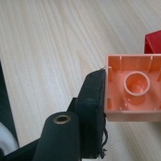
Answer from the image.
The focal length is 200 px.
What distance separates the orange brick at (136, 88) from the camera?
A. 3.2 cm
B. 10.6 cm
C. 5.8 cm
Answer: B. 10.6 cm
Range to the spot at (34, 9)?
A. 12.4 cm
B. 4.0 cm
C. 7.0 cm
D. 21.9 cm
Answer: D. 21.9 cm
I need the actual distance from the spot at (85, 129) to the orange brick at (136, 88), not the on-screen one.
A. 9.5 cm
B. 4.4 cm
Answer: B. 4.4 cm
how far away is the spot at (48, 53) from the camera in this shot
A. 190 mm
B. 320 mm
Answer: A. 190 mm
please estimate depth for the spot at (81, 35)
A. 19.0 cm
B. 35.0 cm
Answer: A. 19.0 cm
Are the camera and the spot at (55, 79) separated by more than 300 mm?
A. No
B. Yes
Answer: A. No
